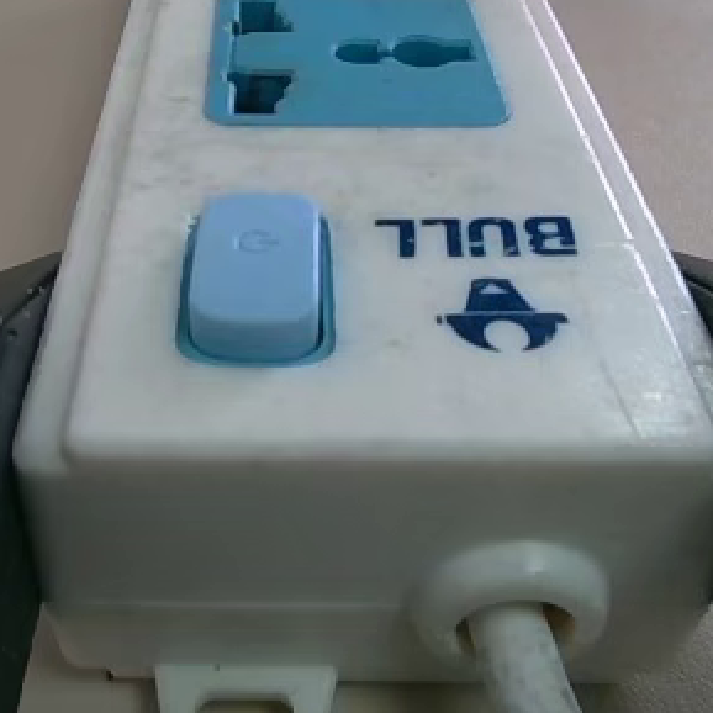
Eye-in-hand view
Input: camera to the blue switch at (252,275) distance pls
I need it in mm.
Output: 82mm
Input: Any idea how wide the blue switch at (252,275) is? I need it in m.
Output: 0.013m
